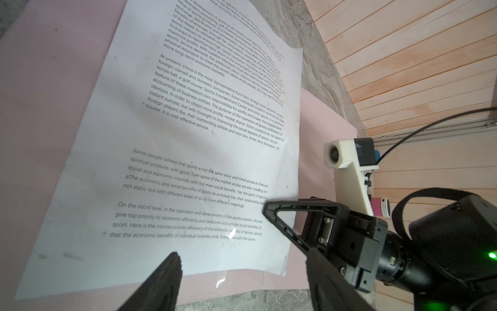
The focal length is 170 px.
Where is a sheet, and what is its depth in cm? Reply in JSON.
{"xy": [185, 149], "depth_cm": 16.3}
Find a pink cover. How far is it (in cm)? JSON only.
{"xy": [56, 42], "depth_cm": 11.1}
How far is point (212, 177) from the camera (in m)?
0.179
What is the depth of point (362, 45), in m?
0.500
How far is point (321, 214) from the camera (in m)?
0.193
